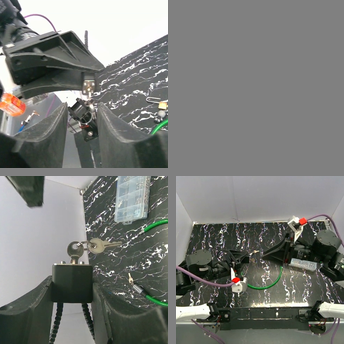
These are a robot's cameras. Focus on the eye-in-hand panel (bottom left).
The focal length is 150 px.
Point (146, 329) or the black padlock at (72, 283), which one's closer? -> Going with point (146, 329).
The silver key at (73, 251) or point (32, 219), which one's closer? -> Going with the silver key at (73, 251).
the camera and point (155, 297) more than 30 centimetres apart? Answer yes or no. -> yes
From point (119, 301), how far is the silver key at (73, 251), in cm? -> About 5.7 centimetres apart.
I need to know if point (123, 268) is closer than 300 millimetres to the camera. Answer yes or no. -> no
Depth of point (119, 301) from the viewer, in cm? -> The camera is 8.8 centimetres from point (119, 301).
